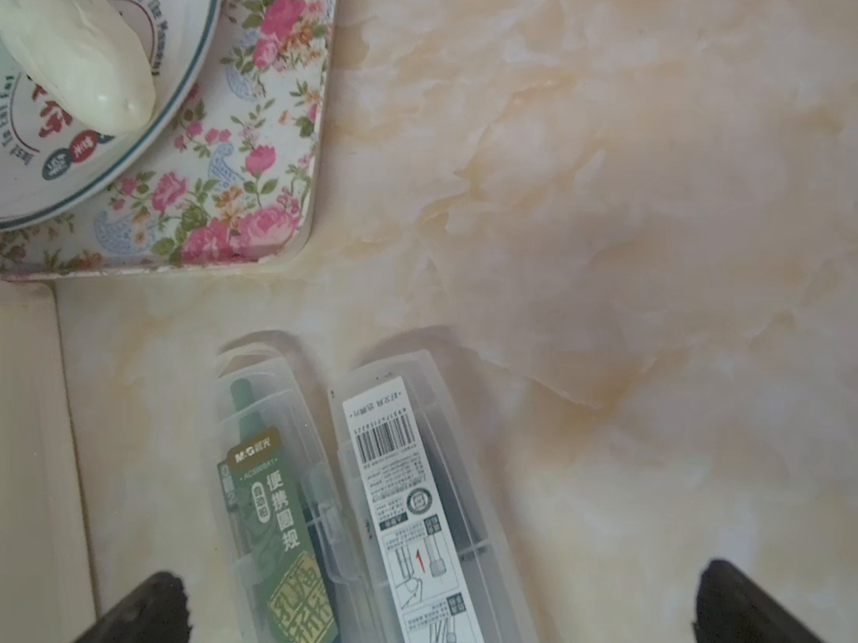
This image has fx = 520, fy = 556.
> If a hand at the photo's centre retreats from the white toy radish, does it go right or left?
right
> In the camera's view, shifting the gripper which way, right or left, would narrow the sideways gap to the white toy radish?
left
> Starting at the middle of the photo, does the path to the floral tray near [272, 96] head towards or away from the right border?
away from
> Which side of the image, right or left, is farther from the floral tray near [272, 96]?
right
